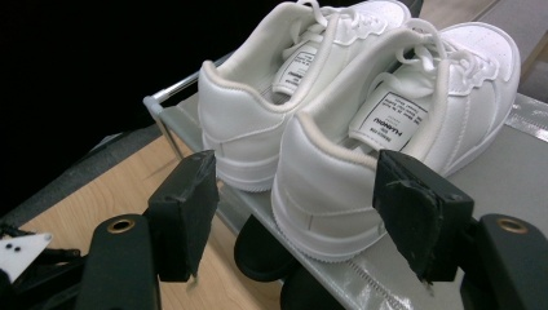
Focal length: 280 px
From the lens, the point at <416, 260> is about 3.0 inches away.
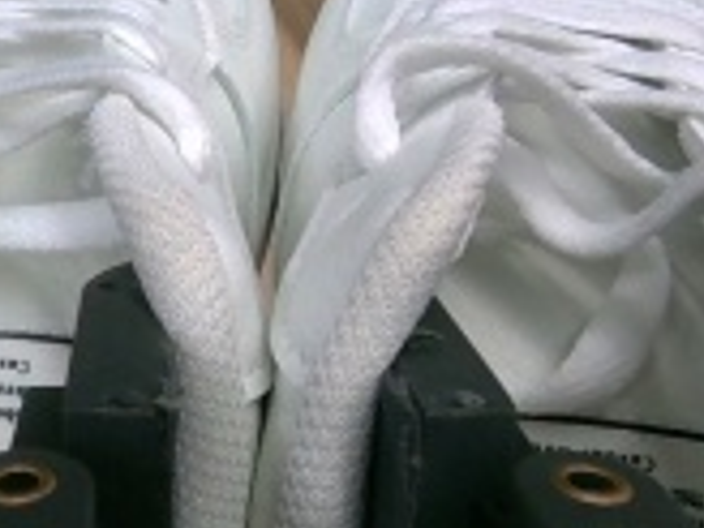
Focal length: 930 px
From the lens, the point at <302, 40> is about 16.6 inches away.
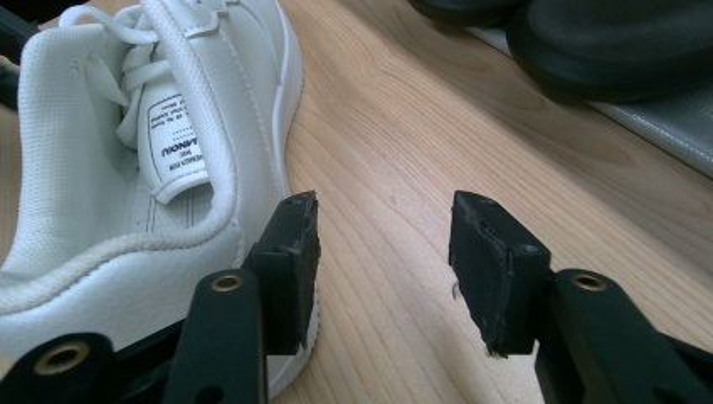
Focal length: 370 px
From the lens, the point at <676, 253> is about 5.5 inches away.
